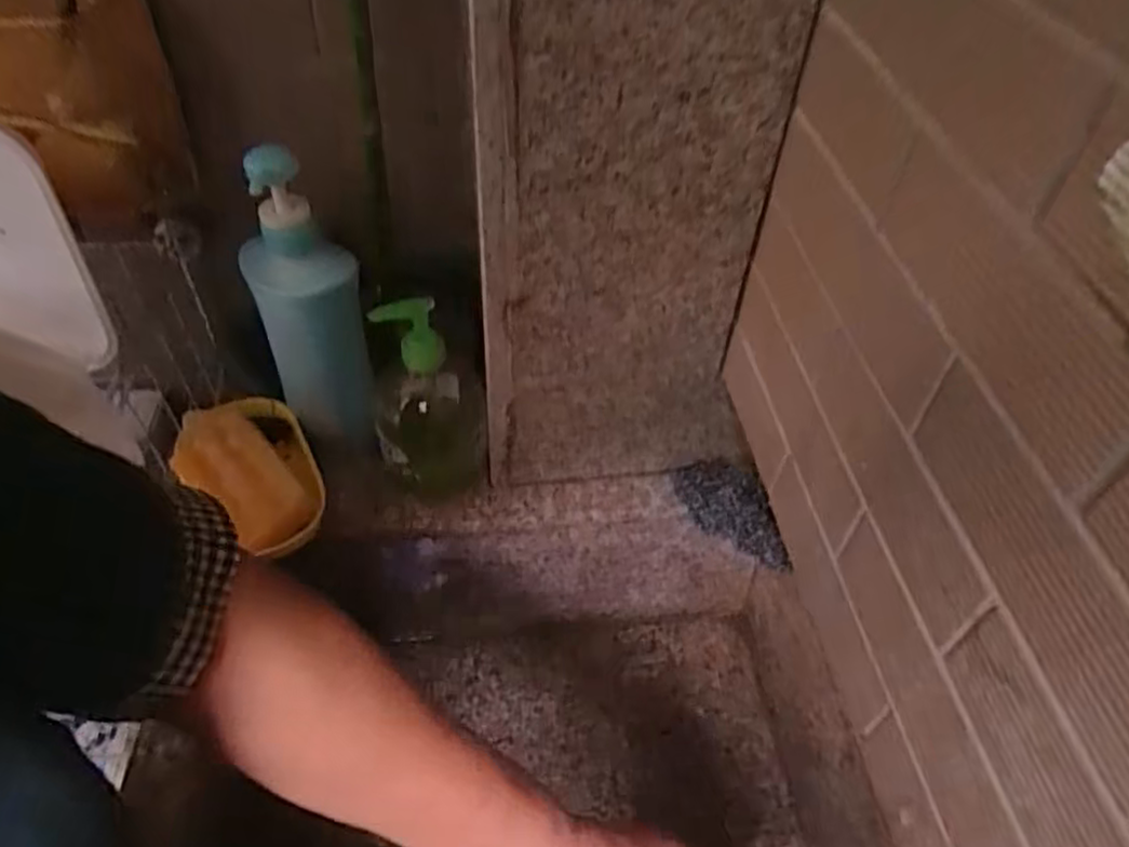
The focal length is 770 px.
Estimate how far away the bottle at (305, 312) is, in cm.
55.8
